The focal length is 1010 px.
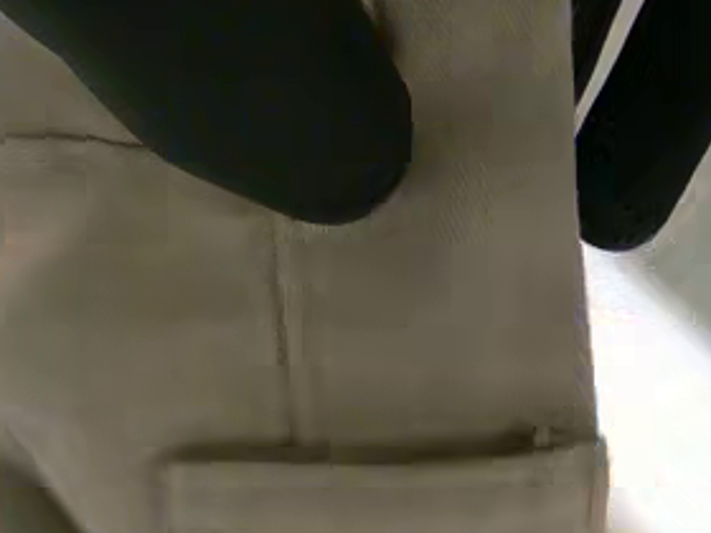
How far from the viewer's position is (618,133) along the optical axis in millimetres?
127

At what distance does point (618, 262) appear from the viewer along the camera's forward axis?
0.705 meters

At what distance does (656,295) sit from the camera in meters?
0.694

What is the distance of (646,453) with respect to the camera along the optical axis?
490mm

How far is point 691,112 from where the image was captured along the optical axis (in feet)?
0.411

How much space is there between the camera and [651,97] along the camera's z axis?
12.6 cm

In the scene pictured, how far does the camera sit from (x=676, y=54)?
125 millimetres
